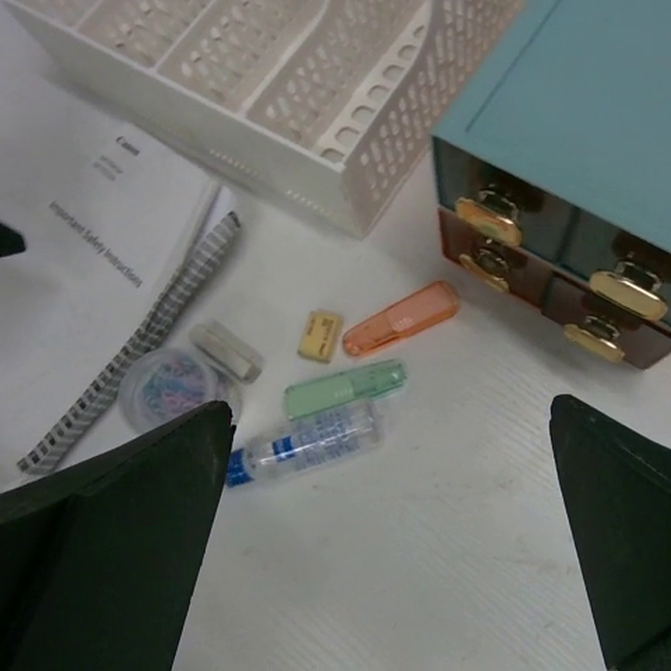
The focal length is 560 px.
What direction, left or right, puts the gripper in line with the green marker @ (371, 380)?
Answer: left
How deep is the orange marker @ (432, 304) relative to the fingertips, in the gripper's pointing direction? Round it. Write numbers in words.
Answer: seven inches
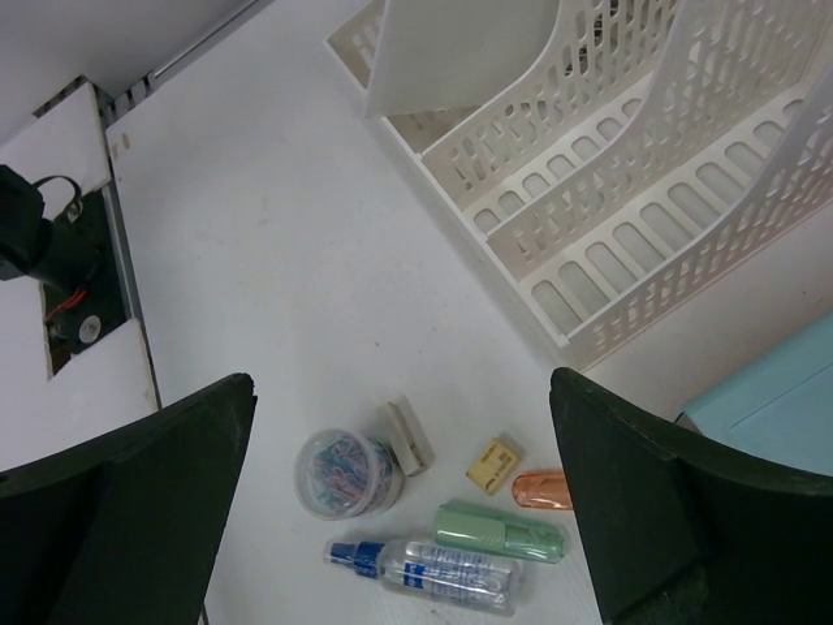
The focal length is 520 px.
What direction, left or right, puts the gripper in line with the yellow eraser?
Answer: right
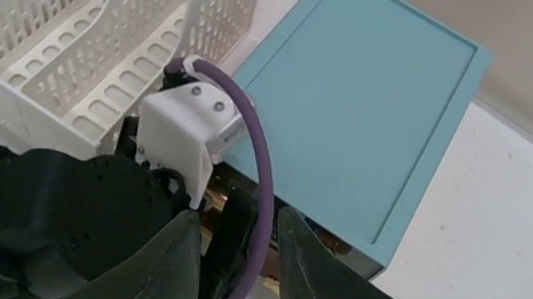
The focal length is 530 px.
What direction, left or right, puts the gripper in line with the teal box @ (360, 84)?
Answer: right
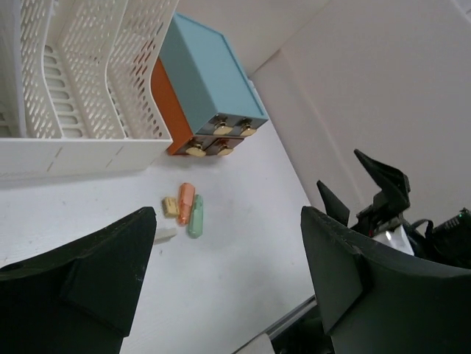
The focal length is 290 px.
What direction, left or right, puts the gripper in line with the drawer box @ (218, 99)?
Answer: left
